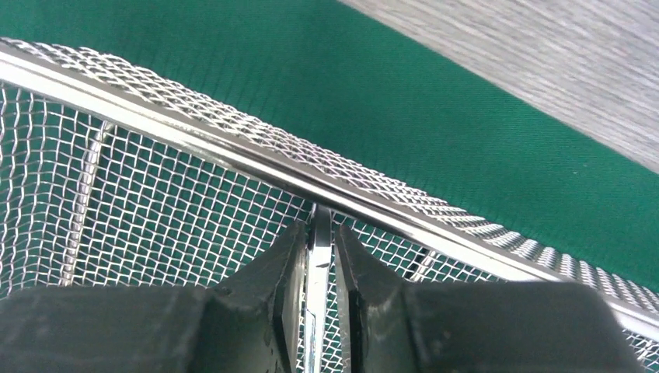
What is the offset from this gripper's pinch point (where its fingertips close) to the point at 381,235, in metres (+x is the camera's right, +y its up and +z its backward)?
(0.030, -0.003, -0.009)

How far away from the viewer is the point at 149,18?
12.4cm

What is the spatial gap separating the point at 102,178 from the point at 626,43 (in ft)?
0.733

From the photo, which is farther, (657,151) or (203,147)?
(657,151)

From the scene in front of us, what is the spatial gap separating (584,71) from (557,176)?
45mm

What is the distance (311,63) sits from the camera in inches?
5.19

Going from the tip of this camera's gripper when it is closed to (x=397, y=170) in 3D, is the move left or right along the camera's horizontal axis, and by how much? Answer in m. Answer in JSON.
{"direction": "right", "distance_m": 0.035}

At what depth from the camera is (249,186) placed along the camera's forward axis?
0.485ft

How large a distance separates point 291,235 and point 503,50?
110mm

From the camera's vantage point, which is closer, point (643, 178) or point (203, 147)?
point (203, 147)

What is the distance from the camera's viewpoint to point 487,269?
0.090 meters

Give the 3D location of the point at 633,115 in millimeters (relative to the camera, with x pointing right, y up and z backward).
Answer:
(133, 33, -144)

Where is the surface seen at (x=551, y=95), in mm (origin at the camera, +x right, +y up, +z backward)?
(95, 40, -139)

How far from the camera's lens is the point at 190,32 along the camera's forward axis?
0.126 m

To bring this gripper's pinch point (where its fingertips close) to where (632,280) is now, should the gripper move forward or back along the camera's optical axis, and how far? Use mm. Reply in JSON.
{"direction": "forward", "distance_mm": 26}

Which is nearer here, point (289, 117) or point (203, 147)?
point (203, 147)

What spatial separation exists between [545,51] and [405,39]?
5.7 centimetres

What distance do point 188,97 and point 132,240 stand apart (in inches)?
3.31

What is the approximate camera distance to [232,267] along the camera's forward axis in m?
0.163

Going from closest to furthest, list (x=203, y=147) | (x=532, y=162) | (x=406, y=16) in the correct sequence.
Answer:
1. (x=203, y=147)
2. (x=406, y=16)
3. (x=532, y=162)

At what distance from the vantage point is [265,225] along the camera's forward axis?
15.6 cm

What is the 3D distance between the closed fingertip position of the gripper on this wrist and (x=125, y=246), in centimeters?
9.0

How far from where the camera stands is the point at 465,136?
144 mm

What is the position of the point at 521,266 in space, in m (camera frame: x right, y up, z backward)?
(0.053, -0.021, -0.091)

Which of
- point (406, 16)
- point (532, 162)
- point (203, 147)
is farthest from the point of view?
point (532, 162)

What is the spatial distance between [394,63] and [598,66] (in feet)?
0.277

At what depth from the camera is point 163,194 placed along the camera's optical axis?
0.486 ft
